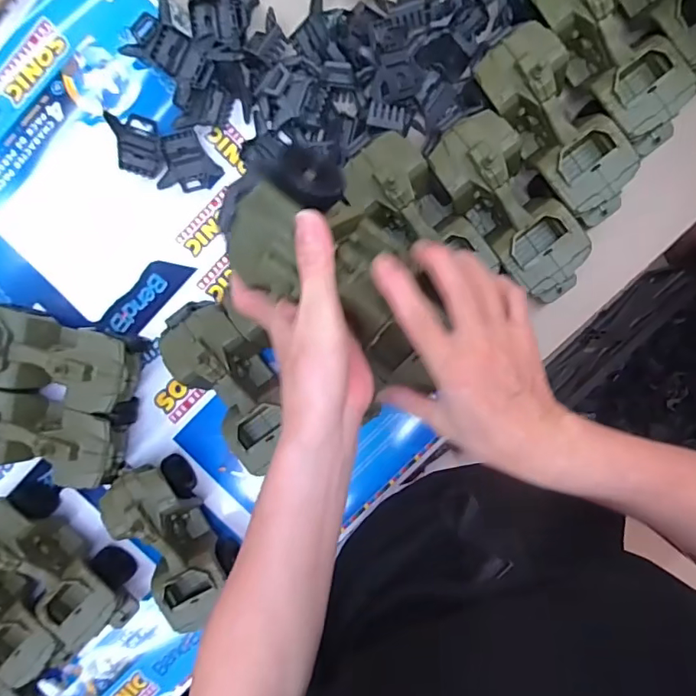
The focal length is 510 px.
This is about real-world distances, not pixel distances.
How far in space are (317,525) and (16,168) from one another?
1.766ft

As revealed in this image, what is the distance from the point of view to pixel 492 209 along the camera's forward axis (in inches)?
19.93

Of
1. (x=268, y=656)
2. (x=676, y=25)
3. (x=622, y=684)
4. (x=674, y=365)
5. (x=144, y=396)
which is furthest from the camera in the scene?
(x=674, y=365)

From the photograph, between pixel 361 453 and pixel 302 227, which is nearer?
pixel 302 227

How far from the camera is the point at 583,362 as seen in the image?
3.350 ft

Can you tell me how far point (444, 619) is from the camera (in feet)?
0.86

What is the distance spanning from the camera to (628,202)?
1.21 meters

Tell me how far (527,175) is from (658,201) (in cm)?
87.7

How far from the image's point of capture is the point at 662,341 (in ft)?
3.13

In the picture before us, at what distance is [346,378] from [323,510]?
0.08 m

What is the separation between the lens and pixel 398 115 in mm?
491

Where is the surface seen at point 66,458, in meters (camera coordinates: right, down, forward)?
(-0.271, 0.110, 0.517)

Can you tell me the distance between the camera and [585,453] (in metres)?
0.30

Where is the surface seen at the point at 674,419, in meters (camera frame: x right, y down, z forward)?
(0.663, 0.144, 0.964)

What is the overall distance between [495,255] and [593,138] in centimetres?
14.1

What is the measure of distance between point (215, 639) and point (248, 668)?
1.05 inches

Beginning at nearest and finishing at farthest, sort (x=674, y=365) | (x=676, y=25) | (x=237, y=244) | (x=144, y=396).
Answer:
(x=237, y=244)
(x=676, y=25)
(x=144, y=396)
(x=674, y=365)

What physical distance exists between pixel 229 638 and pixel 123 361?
12.50 inches

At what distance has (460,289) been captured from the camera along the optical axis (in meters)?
0.30

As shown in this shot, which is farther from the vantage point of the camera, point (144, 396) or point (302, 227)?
point (144, 396)

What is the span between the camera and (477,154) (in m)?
0.47

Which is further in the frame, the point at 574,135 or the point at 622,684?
the point at 574,135

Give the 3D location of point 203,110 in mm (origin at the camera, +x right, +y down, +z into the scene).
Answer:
(-145, -241, 563)
